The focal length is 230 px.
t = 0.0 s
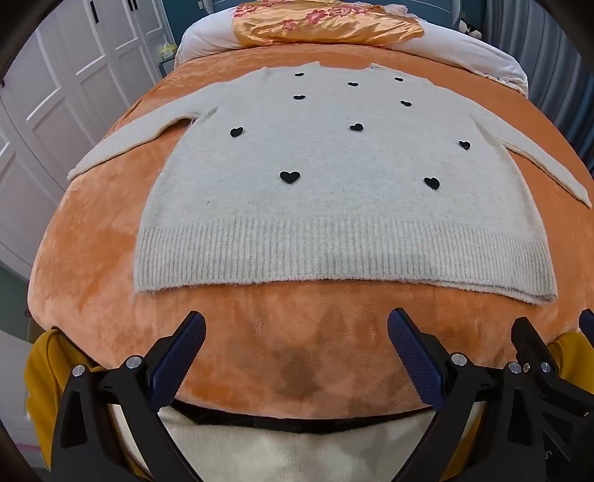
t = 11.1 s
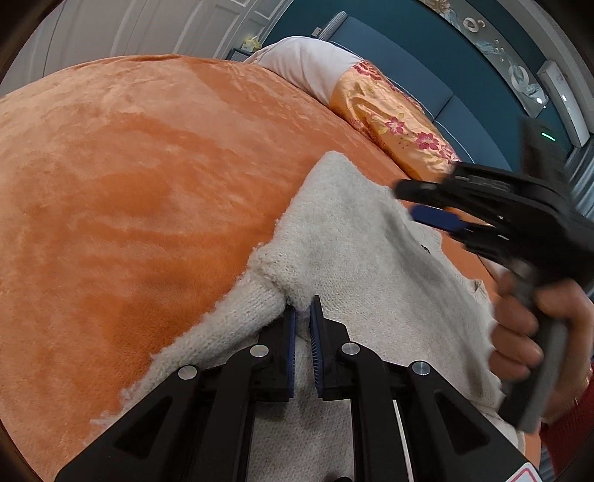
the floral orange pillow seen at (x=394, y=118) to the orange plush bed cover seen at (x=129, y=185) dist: 72.1 cm
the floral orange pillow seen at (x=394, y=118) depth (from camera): 58.0 cm
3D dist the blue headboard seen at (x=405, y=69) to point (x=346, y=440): 175.7 cm
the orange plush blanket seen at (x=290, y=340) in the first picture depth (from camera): 15.8 cm
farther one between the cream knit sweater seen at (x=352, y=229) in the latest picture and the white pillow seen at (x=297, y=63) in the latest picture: the white pillow
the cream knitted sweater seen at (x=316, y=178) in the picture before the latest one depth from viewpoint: 22.5 cm
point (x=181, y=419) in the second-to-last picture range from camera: 12.9 cm
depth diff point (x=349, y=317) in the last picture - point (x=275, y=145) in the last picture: -8.5 cm
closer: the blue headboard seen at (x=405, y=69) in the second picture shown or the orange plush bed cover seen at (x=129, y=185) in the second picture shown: the orange plush bed cover
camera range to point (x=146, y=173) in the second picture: 10.1 cm
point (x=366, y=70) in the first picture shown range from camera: 39.5 cm
